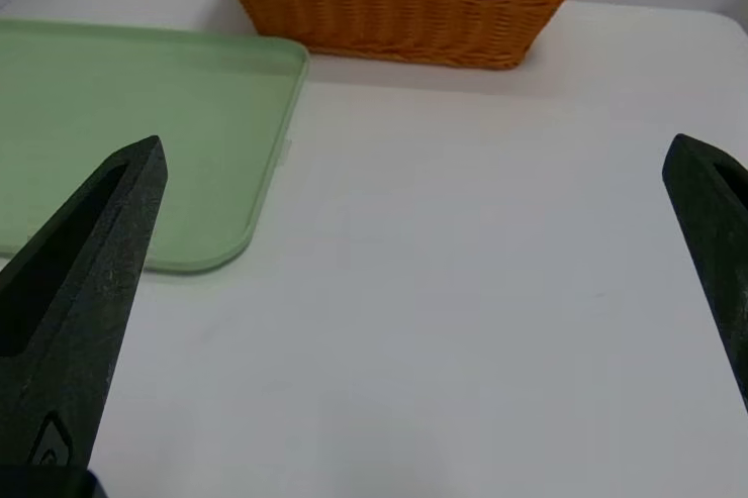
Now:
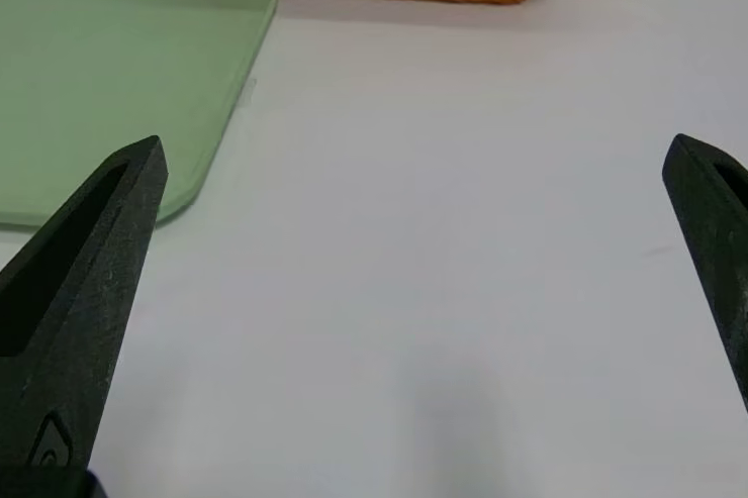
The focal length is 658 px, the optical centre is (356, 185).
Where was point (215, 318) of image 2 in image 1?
[268, 341]
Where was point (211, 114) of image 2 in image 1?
[257, 172]
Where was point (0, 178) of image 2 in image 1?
hidden
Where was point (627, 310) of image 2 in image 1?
[577, 341]
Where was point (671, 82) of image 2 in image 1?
[635, 146]
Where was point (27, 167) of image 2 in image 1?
hidden
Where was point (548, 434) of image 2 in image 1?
[510, 432]
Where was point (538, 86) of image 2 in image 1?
[523, 149]
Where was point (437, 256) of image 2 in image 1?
[435, 295]
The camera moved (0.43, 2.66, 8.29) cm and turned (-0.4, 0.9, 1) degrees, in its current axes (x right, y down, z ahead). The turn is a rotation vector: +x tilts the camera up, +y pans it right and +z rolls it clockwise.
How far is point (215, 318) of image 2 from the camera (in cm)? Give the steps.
In image 1: (268, 341)
Lens distortion: small
With the camera's turn undone = (268, 341) rotated by (0.4, -0.9, -1) degrees = (260, 338)
Shift in x = 260 − 215 = 45 px
Pixels from centre = 260 − 356 = -96 px
Depth = (focal length × move right − pixels from centre × move ahead) / shift = (658 × 0.43 − (-96) × 8.29) / 45 = (282.94 − (-795.84)) / 45 = 1078.78 / 45 = 24.0 cm
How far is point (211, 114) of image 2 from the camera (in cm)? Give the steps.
In image 1: (257, 172)
Lens distortion: small
With the camera's turn undone = (257, 172) rotated by (0.4, -0.9, -1) degrees = (246, 169)
Shift in y = 169 − 114 = 55 px
Pixels from centre = 169 − 185 = -16 px
Depth = (focal length × move down − pixels from centre × move ahead) / shift = (658 × 2.66 − (-16) × 8.29) / 55 = (1750.28 − (-132.64)) / 55 = 1882.92 / 55 = 34.2 cm
